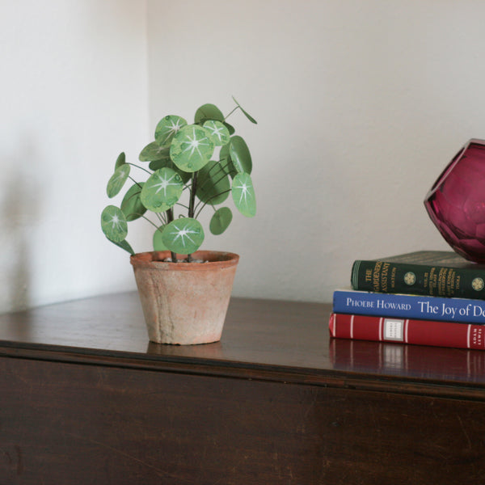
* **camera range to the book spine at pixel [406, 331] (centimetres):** 99.1
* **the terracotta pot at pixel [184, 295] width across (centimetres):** 9.8
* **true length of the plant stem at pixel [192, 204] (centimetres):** 9.6
